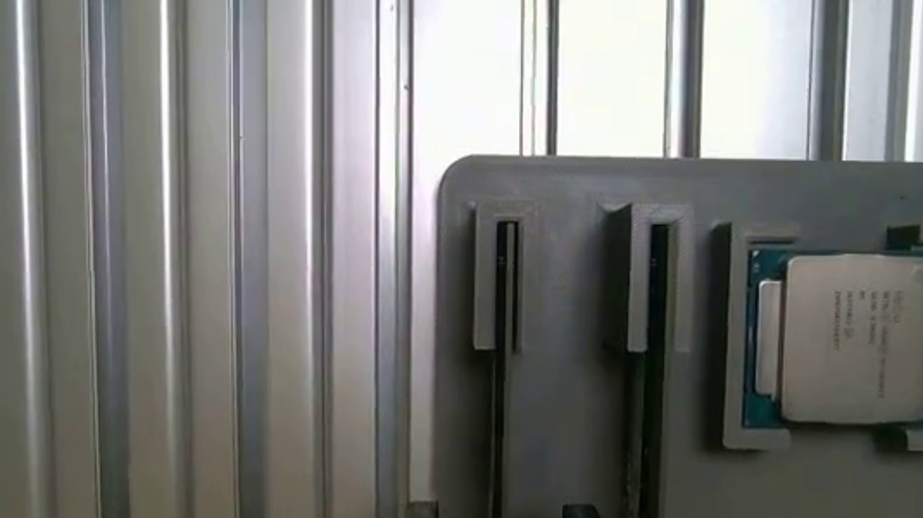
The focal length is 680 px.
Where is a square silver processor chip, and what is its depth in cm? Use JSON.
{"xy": [856, 309], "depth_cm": 16.7}
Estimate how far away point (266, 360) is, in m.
0.19
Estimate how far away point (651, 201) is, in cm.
18.1
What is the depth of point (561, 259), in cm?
18.2
